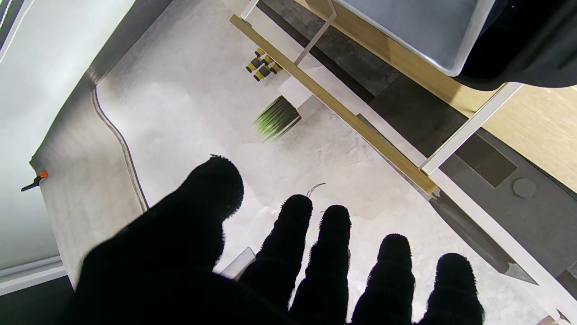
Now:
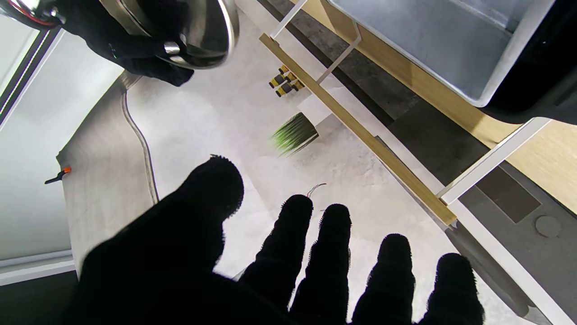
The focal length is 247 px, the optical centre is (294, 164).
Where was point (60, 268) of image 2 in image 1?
[52, 275]
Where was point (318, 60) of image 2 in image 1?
[295, 40]
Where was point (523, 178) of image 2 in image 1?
[500, 144]
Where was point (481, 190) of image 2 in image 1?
[461, 158]
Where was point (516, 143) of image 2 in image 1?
[491, 109]
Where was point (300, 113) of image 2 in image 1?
[281, 97]
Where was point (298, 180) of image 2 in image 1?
[284, 164]
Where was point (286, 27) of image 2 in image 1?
[258, 6]
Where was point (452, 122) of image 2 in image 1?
[431, 94]
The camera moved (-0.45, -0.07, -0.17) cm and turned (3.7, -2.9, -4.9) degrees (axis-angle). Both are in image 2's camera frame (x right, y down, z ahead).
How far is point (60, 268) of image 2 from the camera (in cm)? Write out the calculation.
Match in image 1: (52, 275)
Lens distortion: too large to triangulate
Estimated depth: about 164.4 cm
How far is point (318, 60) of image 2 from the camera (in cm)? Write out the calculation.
Match in image 1: (295, 40)
Lens distortion: small
Without the rotation = (295, 40) rotated by (-3.7, 2.9, 4.9) degrees = (317, 60)
Shift in x = 317 - 318 = -1 px, too small to triangulate
Estimated depth: about 66.3 cm
